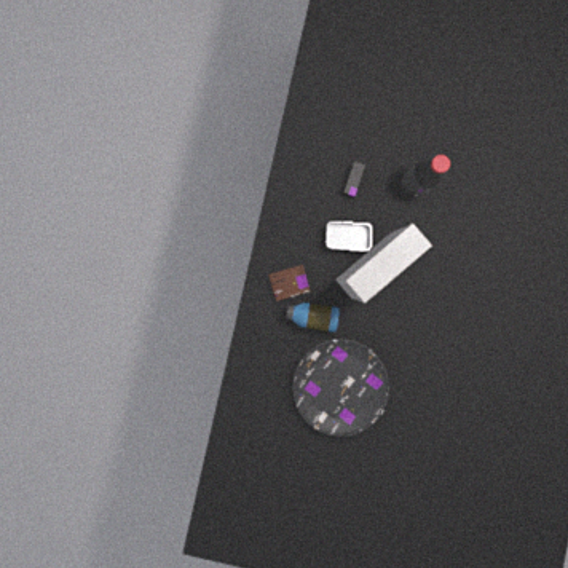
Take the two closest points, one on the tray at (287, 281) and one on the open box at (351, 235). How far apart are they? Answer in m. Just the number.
0.065

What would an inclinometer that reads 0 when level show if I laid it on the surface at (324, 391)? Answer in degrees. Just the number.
0

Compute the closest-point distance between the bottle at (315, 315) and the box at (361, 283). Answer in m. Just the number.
0.035

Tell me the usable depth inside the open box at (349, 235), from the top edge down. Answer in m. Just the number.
0.034

